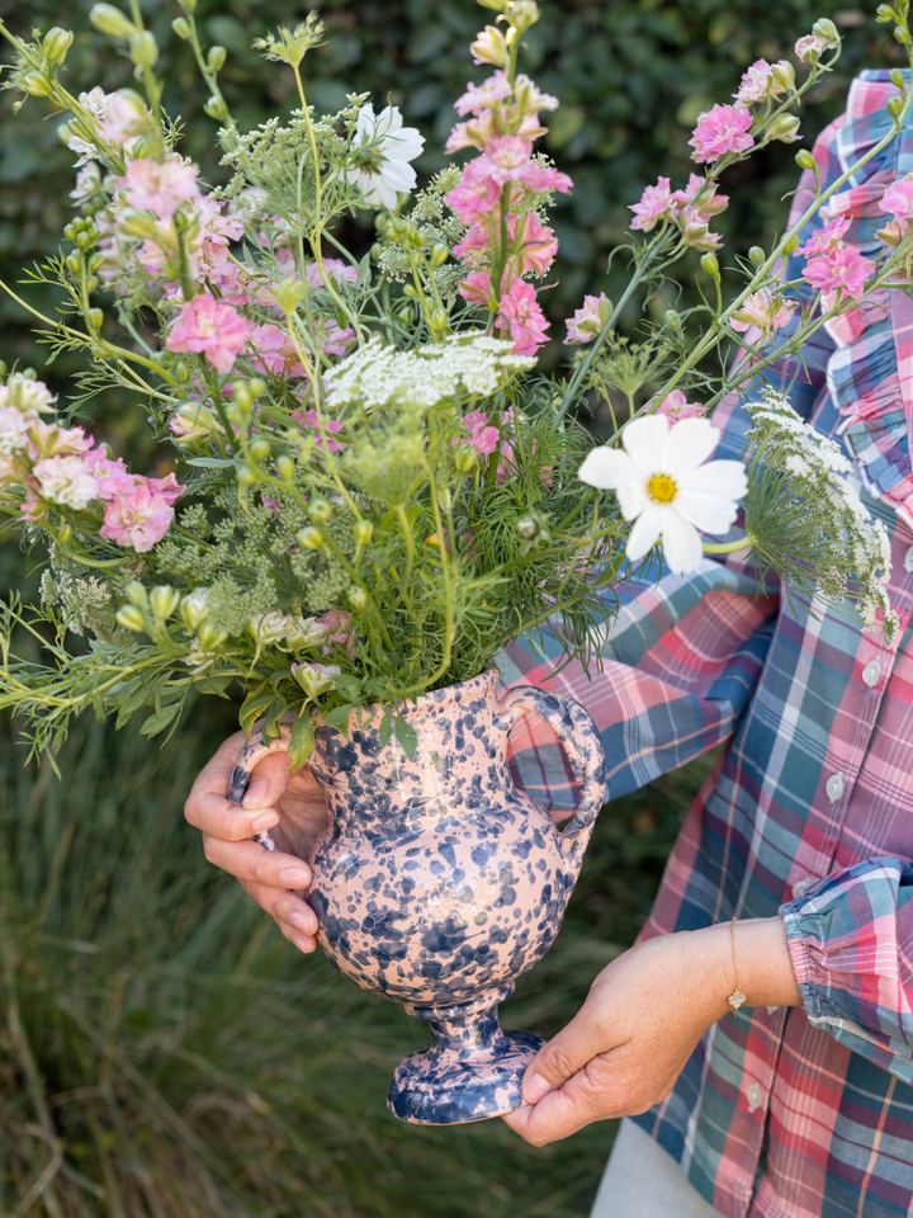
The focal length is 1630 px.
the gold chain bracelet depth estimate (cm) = 88.1
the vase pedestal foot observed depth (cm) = 84.0
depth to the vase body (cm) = 77.7
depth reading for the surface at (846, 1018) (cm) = 87.0
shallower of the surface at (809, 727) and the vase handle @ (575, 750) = vase handle @ (575, 750)
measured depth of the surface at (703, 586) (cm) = 106.3
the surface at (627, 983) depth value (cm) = 87.2
